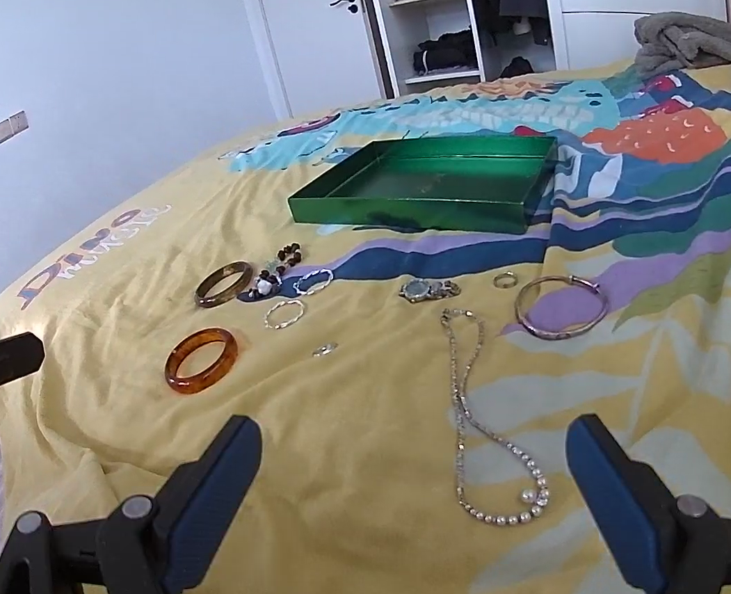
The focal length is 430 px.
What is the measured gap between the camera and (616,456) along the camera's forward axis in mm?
77

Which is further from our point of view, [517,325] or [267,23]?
[267,23]

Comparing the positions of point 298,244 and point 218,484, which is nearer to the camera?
point 218,484

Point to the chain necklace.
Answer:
(494,456)

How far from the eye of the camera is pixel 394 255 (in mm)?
415

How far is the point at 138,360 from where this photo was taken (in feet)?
1.308

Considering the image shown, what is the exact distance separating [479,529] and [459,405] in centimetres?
8.2

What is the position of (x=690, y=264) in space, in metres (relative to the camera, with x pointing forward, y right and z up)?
(0.252, 0.241, 0.025)

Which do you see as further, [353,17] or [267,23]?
[267,23]

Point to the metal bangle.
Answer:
(562,308)

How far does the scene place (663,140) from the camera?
1.401 ft

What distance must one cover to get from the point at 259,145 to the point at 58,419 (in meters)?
0.963

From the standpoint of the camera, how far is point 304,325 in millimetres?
369

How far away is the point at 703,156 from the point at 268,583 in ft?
1.796

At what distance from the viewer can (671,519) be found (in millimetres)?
56

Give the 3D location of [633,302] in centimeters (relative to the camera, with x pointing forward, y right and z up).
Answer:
(25.6, 18.7, -0.4)

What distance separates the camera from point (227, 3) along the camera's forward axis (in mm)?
2170

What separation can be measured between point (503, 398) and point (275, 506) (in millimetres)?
150

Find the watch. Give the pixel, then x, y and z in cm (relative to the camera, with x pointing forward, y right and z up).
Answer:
[430,289], at (36.3, 5.5, 0.6)

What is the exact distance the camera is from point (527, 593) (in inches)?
5.54
